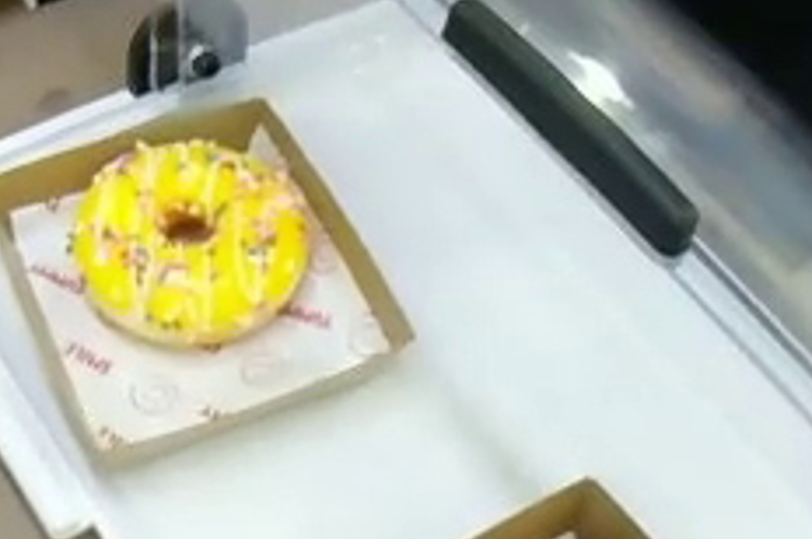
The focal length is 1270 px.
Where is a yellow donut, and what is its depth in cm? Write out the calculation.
Location: (187, 229)
Opposite edges: (75, 243), (306, 243)
Span in pixels = 306 − 75 = 231 px
Physical span ≈ 9.1 cm
Distance = focal length × physical span ÷ span in pixels = 1270 × 9.1 ÷ 231 = 50.0 cm
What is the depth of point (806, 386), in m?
0.29
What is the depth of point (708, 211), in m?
0.32
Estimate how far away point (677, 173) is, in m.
0.32
